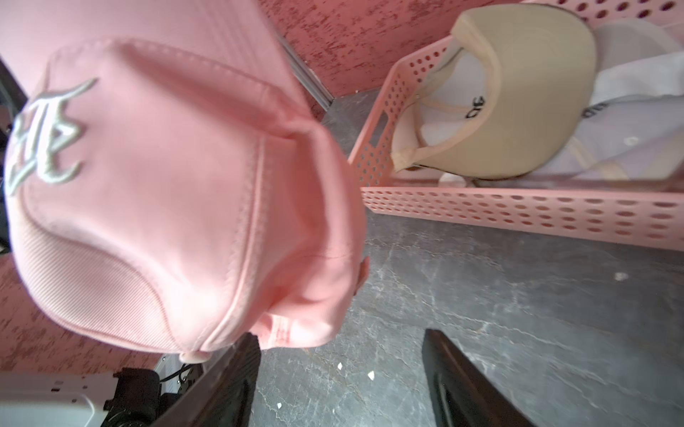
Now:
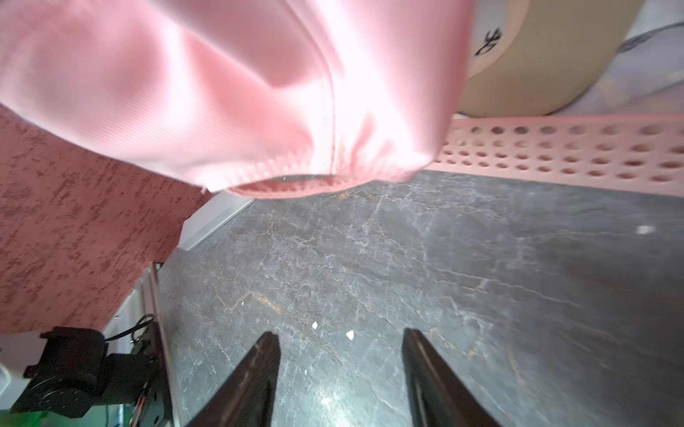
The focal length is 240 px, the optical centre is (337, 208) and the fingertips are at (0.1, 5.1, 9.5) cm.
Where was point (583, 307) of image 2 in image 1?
[572, 349]
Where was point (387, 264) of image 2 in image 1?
[400, 308]
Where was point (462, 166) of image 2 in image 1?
[460, 218]
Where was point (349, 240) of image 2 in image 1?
[367, 284]
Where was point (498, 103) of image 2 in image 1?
[484, 164]
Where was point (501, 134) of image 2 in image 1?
[499, 199]
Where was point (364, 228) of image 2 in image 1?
[380, 274]
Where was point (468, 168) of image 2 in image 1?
[468, 221]
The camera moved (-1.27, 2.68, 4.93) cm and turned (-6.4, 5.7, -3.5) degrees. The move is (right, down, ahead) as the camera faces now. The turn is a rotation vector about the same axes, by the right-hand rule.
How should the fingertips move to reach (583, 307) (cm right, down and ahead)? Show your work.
Same point in image 1: (572, 349)
Lens distortion: small
Without the rotation = (572, 349) rotated by (6.4, -5.7, 3.5) degrees = (511, 317)
Disparity in x = 511 − 583 = -72 px
Pixels from centre = 511 − 337 = 174 px
Depth = (focal length × move right − pixels from centre × move ahead) / disparity = (240 × (-1.27) − 174 × 4.93) / (-72) = (-304.8 − 857.82) / (-72) = -1162.62 / (-72) = 16.1 cm
Right of the camera ≈ 16.6 cm
Down from the camera ≈ 6.2 cm
From the fingertips = (right, down, depth) − fingertips = (16.6, 6.2, 16.1) − (0.1, 5.1, 9.5) = (16.5, 1.1, 6.6) cm
Would the fingertips close on that exact spot? no
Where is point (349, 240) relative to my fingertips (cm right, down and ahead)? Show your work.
Same point in image 1: (367, 284)
Lens distortion: small, but non-square pixels can throw off triangulation
Depth ≈ 30.5 cm
Right of the camera ≈ 1.5 cm
Down from the camera ≈ 3.7 cm
From the fingertips = (right, down, depth) − fingertips = (1.5, 3.7, 30.5) − (0.1, 5.1, 9.5) = (1.4, -1.4, 21.0) cm
Would the fingertips close on that exact spot? no
